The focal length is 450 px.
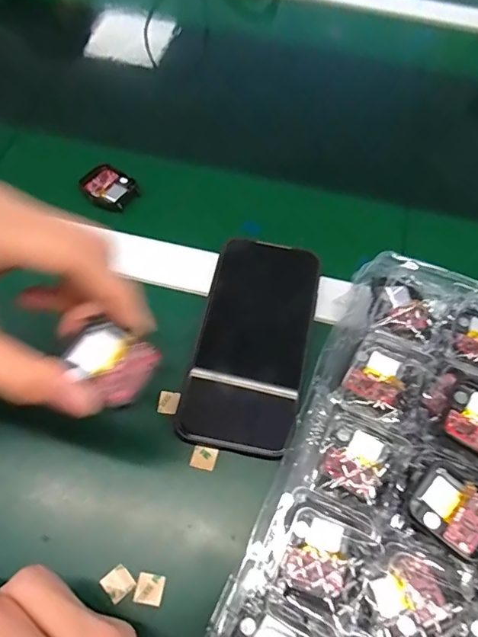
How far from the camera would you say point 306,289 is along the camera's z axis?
33.9cm

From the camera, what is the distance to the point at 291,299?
337 millimetres

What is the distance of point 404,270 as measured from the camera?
29.6 centimetres

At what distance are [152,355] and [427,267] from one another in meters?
0.187

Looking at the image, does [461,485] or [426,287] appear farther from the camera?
[426,287]

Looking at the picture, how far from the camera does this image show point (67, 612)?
0.632 ft

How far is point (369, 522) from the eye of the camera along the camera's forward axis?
22.8 cm

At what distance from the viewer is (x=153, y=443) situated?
30.0 cm

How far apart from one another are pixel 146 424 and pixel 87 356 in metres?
0.104

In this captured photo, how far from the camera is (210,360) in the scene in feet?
1.015

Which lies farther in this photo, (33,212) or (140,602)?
(140,602)

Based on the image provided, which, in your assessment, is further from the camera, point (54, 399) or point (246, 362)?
point (246, 362)

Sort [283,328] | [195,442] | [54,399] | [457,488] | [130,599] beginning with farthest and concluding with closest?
[283,328], [195,442], [130,599], [457,488], [54,399]

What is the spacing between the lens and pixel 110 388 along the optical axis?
20.9 cm

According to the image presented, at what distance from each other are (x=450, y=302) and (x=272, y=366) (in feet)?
0.403

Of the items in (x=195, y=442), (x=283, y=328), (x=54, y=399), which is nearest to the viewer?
(x=54, y=399)

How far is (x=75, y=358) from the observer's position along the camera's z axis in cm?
21.6

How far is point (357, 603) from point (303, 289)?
0.207 m

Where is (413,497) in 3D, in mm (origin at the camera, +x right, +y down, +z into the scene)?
(90, 92, 224)

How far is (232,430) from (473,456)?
139 millimetres

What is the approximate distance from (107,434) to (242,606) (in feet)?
0.478

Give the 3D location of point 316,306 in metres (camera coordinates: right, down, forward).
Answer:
(0.058, -0.008, 0.338)

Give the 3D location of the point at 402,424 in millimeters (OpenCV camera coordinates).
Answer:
(93, 60, 251)
